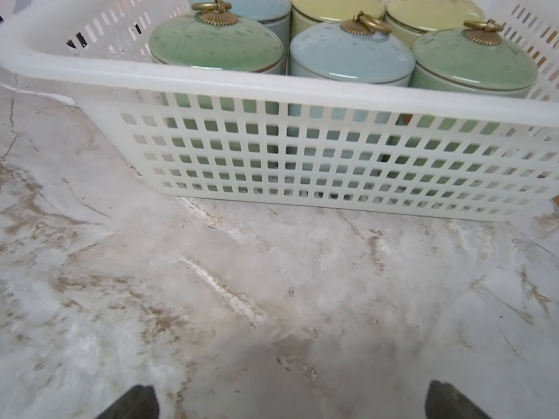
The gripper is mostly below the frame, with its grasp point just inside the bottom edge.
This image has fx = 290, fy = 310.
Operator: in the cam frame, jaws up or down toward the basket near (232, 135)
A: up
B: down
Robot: A: up
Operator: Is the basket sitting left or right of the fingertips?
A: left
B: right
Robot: A: left
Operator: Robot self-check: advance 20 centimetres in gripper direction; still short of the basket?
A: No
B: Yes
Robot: A: No
